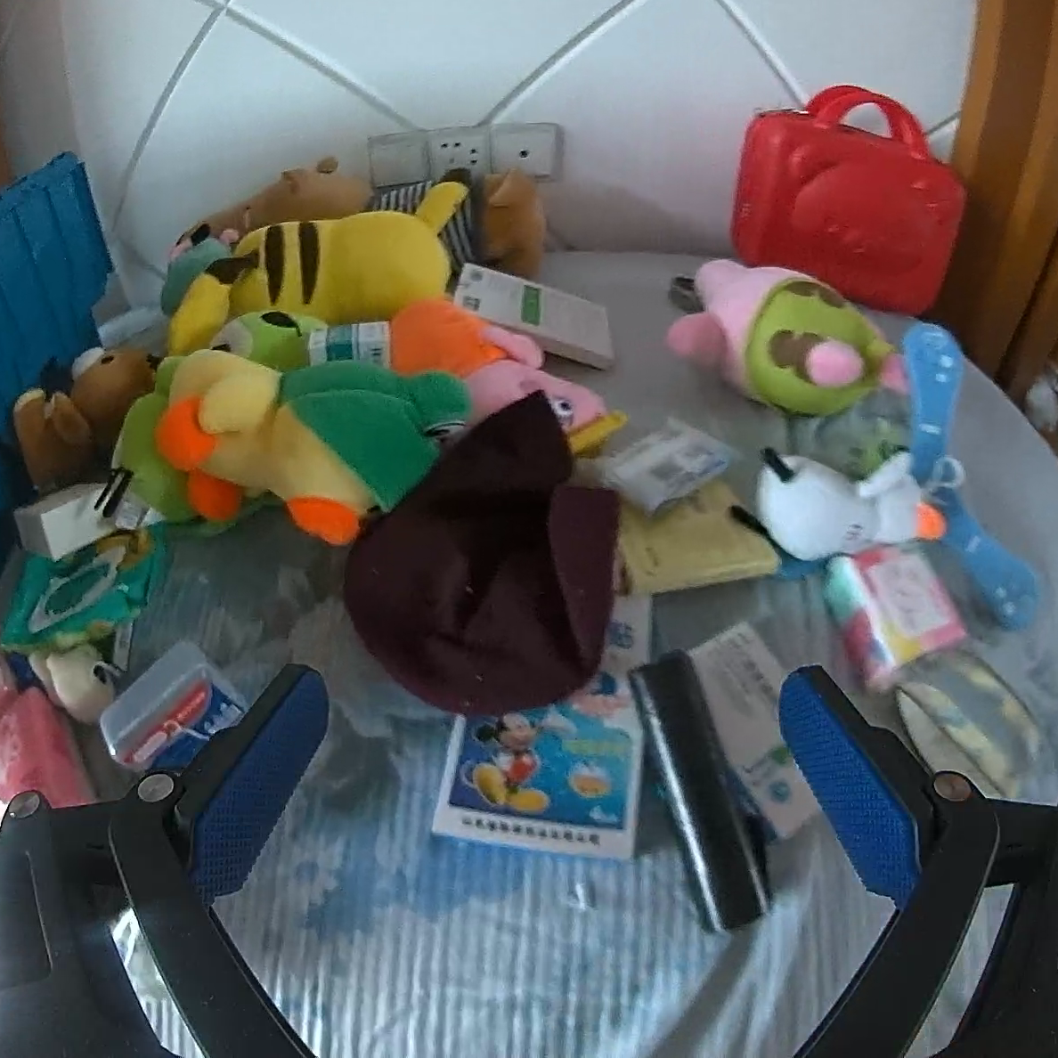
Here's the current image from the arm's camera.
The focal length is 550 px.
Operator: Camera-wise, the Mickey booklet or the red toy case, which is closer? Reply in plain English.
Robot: Out of the Mickey booklet and the red toy case, closest to the camera is the Mickey booklet.
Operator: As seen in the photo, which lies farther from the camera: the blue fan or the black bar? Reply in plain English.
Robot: Between the blue fan and the black bar, the one lying at greater depth is the blue fan.
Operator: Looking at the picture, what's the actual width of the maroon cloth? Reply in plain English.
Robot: From the image, the width of the maroon cloth is estimated at 6.3 inches.
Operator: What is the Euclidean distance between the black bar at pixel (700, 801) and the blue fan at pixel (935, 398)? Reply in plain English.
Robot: The direct distance between the black bar and the blue fan works out to 13.6 inches.
